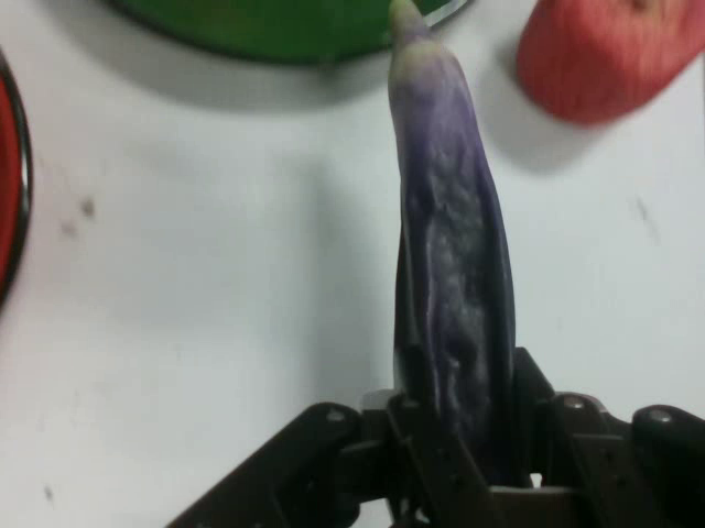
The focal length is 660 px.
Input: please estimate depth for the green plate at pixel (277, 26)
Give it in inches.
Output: around 11.5 in
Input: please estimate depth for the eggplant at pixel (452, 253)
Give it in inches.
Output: around 6.7 in
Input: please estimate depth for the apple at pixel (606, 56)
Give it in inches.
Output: around 10.5 in
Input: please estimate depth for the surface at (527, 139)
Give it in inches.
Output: around 12.2 in
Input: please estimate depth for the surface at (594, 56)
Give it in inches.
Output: around 10.5 in
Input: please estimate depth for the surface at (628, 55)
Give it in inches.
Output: around 10.4 in
